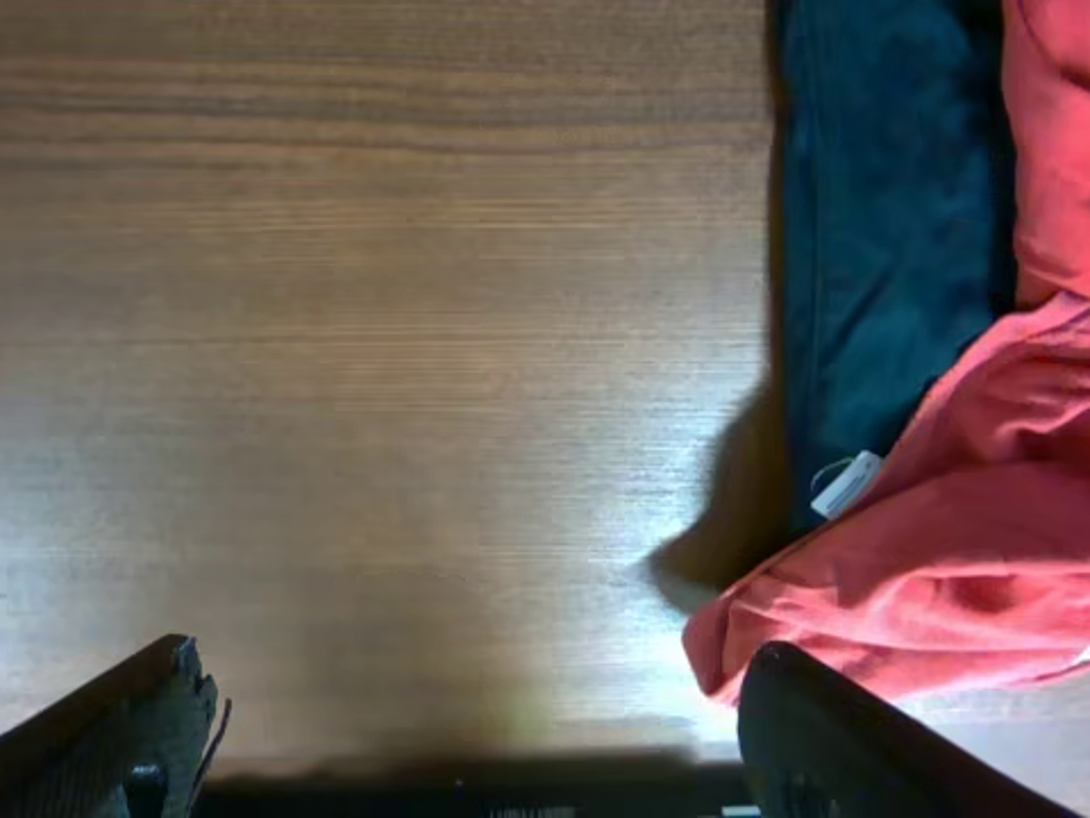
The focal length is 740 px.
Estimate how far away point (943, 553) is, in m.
0.262
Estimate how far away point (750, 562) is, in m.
0.346
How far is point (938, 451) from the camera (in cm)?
28.8
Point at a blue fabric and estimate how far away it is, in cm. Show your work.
Location: (895, 137)
Edges: (785, 267), (1014, 263)
Size in the image = √((1014 - 785)² + (267 - 263)²) = 229 px
Physical size ≈ 8.2 cm
Distance from the camera = focal length × physical size / size in the image = 740 × 8.2 / 229 = 26.5 cm
